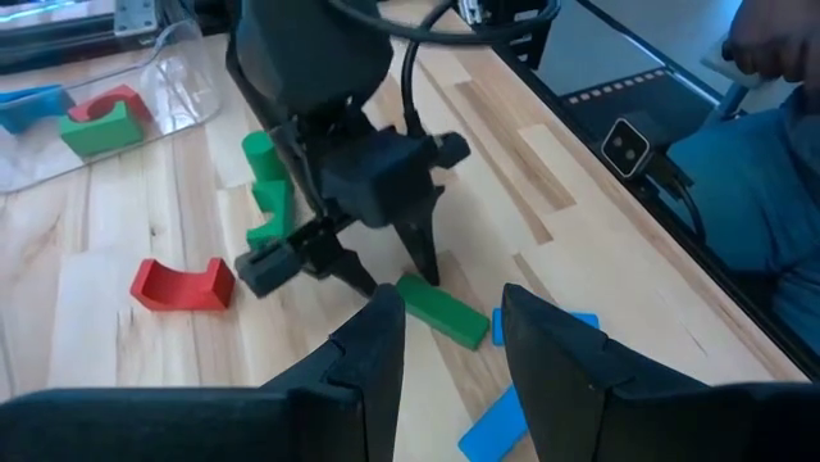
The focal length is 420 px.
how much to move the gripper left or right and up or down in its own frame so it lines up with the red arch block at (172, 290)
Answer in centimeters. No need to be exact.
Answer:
20cm left, 9cm down
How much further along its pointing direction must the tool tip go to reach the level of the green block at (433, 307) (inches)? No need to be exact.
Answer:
7in
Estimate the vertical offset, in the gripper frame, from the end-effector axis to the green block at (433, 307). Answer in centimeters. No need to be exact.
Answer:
10cm down
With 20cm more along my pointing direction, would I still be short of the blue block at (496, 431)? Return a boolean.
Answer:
false
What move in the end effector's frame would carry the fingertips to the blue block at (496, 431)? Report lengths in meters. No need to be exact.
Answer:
0.04m right, 0.15m down, 0.10m forward
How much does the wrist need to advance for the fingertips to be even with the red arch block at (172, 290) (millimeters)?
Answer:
185mm
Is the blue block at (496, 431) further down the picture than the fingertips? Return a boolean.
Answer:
true
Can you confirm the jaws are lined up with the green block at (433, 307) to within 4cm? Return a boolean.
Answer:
false
